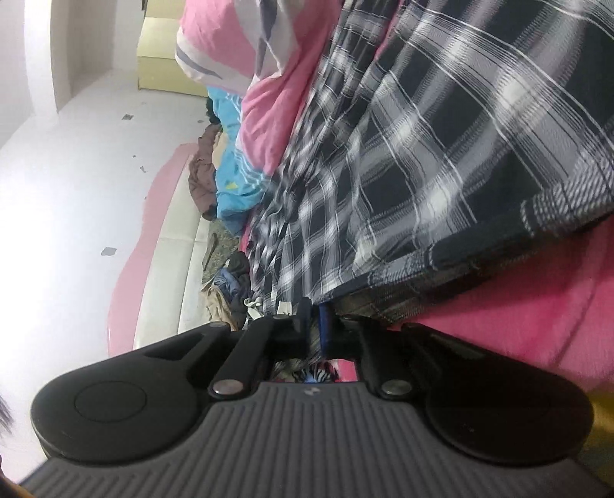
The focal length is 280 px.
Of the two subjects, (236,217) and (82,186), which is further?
(82,186)

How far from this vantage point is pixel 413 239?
0.448ft

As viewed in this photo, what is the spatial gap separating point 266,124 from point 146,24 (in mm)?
2062

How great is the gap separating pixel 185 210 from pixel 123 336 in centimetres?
73.1

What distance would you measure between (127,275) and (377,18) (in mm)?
1403

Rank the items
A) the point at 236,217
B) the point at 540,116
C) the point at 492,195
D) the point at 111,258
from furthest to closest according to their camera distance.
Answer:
the point at 111,258 → the point at 236,217 → the point at 492,195 → the point at 540,116

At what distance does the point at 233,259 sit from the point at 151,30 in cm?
209.3

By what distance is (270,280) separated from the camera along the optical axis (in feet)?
1.420

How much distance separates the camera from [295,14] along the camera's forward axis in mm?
380

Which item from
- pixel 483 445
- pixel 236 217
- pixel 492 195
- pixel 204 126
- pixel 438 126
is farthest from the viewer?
pixel 204 126

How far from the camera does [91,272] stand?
3.705 ft

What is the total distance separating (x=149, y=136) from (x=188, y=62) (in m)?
1.570

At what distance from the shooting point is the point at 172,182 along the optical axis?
1520 mm

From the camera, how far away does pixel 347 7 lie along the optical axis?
1.168 ft

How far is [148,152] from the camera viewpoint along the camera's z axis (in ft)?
5.523

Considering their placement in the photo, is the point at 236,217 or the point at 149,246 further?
the point at 149,246

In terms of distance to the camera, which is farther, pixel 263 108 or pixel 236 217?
pixel 236 217

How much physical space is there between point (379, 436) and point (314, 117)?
42.5cm

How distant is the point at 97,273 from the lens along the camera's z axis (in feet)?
3.738

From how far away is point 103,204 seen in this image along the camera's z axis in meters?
1.357

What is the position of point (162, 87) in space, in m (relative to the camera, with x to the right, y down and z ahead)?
(-1.296, -1.302, 2.010)

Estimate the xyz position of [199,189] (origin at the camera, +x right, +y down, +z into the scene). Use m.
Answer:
(-0.550, -0.231, 1.336)

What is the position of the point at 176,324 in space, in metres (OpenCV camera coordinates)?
(-0.576, 0.380, 1.095)
